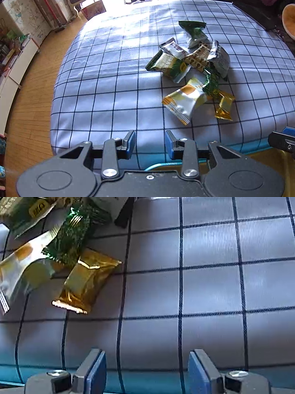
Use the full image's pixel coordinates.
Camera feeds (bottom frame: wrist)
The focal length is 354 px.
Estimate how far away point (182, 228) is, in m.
0.262
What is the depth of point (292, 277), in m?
0.218
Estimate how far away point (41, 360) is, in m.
0.243
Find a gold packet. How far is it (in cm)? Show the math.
Pixel: (87, 281)
Edges: (70, 272), (99, 291)
Size in the image = √((99 − 70)² + (291 − 272)²) = 35 px
True size ≈ 2.5 cm
Depth = focal length × true size / size in the image = 354 × 2.5 / 35 = 25.3 cm
